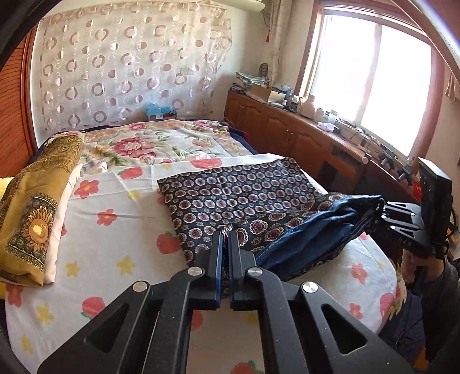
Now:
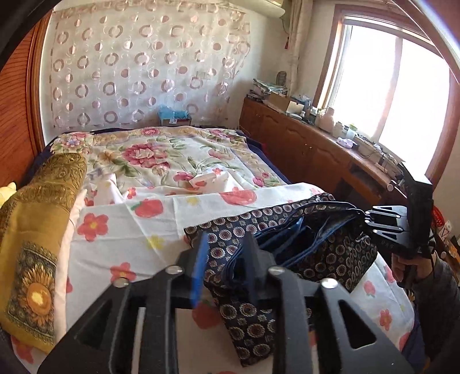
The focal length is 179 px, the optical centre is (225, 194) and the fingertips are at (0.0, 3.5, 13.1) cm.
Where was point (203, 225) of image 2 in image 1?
[171, 177]
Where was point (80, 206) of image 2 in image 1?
[77, 175]
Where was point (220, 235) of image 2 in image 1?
[184, 183]
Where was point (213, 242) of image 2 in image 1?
[177, 187]
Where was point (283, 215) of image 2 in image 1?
[242, 172]
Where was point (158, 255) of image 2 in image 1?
[136, 202]
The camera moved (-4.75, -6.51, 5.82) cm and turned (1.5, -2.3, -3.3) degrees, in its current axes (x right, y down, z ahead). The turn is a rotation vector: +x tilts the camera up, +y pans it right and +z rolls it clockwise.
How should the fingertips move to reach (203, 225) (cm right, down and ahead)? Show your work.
In image 1: (171, 177)
Lens distortion: small
With the camera's turn undone = (171, 177) rotated by (-1.5, 2.3, 3.3) degrees = (180, 179)
Parallax in y = 179 - 225 = -46 px
Pixels from centre = 179 - 194 = -15 px
Depth = (focal length * move down - pixels from centre * move ahead) / parallax = (179 * (-6.51) - (-15) * 5.82) / (-46) = (-1165.29 - (-87.3)) / (-46) = -1077.99 / (-46) = 23.4 cm
Right of the camera: about -3.0 cm
Down from the camera: about 4.2 cm
From the fingertips = (right, down, depth) - fingertips = (-3.0, 4.2, 23.4) - (0.0, 3.5, 13.1) = (-3.0, 0.7, 10.3) cm
Between the fingers? no
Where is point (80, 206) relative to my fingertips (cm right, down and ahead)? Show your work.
In image 1: (77, 175)
Lens distortion: too large to triangulate
Estimated depth: about 20.9 cm
Right of the camera: about -22.7 cm
Down from the camera: about 1.9 cm
From the fingertips = (right, down, depth) - fingertips = (-22.7, 1.9, 20.9) - (0.0, 3.5, 13.1) = (-22.7, -1.6, 7.8) cm
Between the fingers? no
